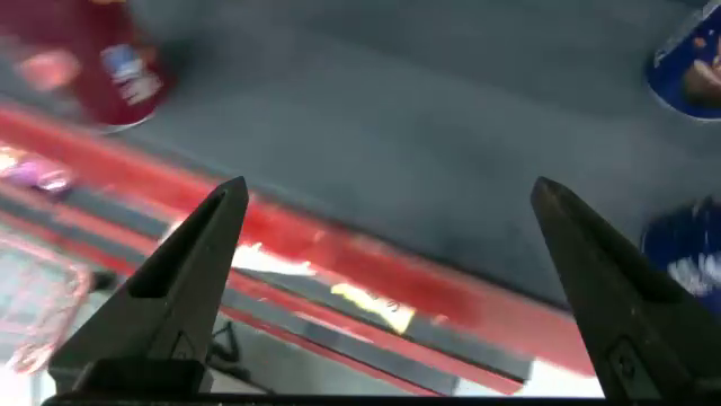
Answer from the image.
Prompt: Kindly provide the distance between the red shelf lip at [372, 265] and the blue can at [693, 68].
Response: Around 23.6 cm

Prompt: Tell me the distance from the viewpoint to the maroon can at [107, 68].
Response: Around 20.2 cm

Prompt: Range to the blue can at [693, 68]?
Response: Around 23.3 cm

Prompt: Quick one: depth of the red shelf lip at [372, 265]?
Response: Around 21.3 cm

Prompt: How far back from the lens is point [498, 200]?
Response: Around 22.6 cm

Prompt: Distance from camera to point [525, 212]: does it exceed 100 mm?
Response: Yes

